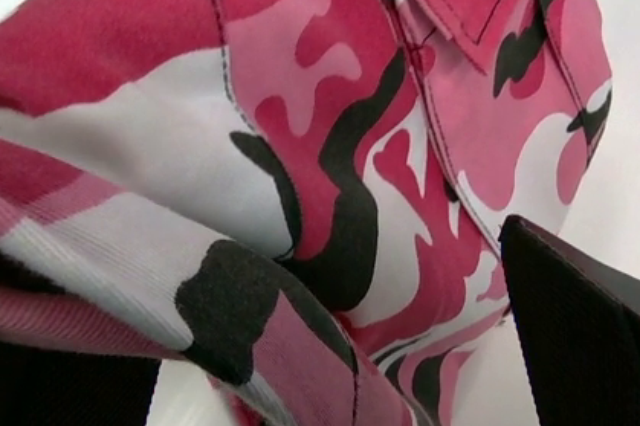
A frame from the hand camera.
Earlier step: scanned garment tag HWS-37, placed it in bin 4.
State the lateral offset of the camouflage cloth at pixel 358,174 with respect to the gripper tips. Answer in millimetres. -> Lining my fingers up with the camouflage cloth at pixel 358,174 takes a sideways move of 4 millimetres to the right.
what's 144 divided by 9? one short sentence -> 144 divided by 9 is 16.
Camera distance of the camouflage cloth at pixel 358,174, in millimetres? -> The distance between the lens and the camouflage cloth at pixel 358,174 is 169 millimetres.
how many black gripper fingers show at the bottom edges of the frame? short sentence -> Two black gripper fingers are visible.
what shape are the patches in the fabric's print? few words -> Irregular, rounded blobs
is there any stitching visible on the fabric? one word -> Yes
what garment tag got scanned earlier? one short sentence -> The scanned garment tag was HWS-37.
